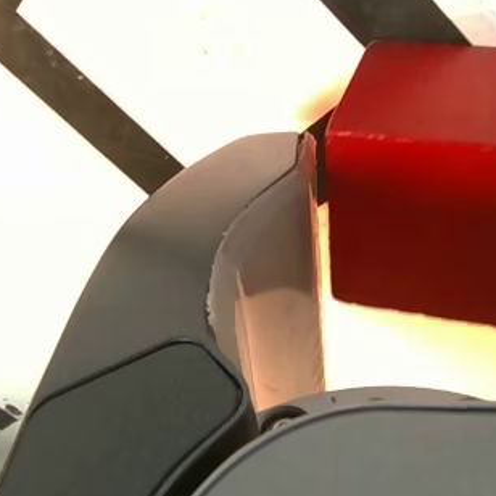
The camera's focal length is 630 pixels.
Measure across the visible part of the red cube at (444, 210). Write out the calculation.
True size ≈ 5.3 cm
Endpoints: (434, 314), (461, 46)
Size in pixels = √((461 - 434)² + (314 - 46)²) = 269 px
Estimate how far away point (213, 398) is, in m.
0.07
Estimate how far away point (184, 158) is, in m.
0.17
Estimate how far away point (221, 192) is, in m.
0.10
